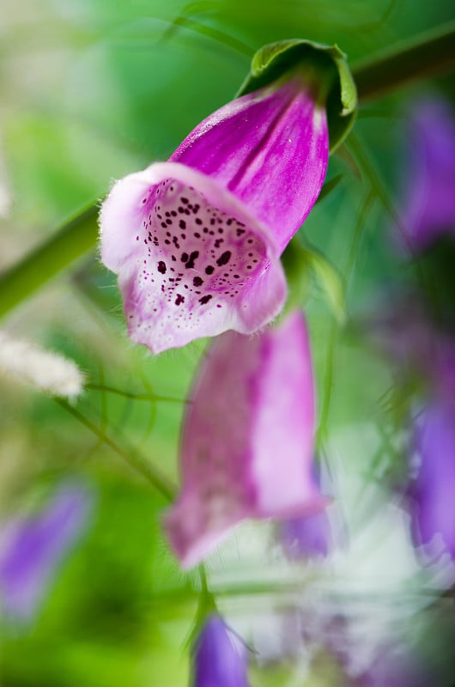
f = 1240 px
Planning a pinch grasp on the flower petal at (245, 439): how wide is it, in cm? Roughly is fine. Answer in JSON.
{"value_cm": 2}
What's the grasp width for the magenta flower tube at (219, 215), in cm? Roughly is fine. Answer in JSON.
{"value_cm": 2}
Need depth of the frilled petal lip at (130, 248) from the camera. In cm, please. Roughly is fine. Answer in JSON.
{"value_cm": 16}
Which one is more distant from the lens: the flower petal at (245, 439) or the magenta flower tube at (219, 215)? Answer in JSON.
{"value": "flower petal"}
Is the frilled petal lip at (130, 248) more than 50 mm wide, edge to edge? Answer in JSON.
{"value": false}
